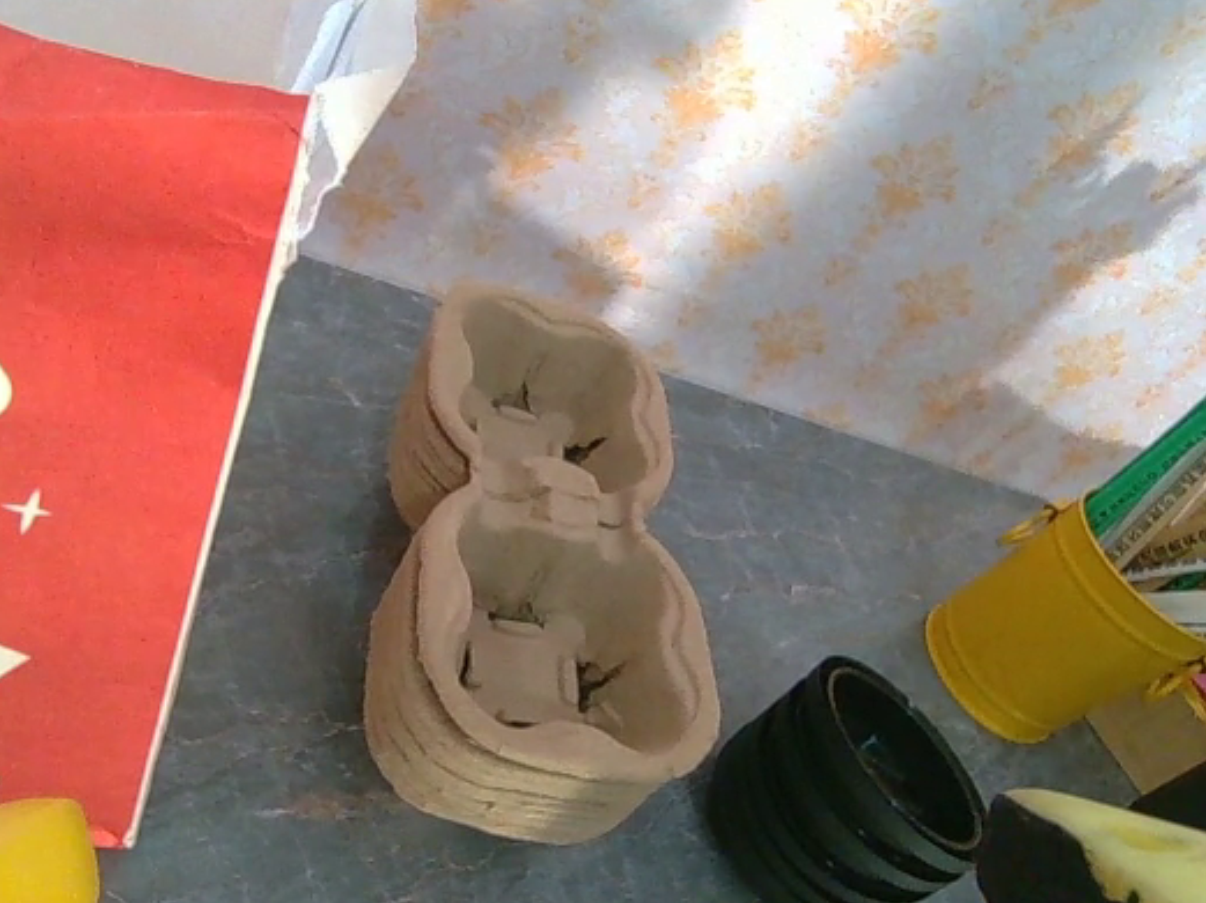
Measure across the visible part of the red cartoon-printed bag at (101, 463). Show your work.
Real size ≈ 26.3 cm
Edges: (101, 15), (101, 843)
Apparent size = 843 - 15 = 828 px
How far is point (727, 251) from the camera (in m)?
0.555
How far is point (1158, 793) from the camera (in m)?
0.444
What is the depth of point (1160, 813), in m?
0.433
